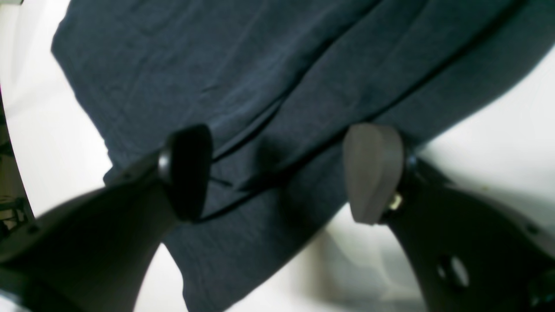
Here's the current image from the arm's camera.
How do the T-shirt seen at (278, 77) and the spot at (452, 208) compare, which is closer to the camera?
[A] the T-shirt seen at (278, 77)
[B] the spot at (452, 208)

B

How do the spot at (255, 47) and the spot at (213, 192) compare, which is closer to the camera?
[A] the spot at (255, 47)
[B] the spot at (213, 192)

A

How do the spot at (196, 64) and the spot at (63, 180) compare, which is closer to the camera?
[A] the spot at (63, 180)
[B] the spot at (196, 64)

B

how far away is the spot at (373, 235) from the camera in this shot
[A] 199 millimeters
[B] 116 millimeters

B

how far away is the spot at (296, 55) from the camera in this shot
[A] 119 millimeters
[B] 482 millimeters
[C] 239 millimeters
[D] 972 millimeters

A

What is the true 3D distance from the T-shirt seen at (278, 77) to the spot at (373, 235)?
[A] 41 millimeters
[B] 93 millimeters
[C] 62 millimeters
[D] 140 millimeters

B

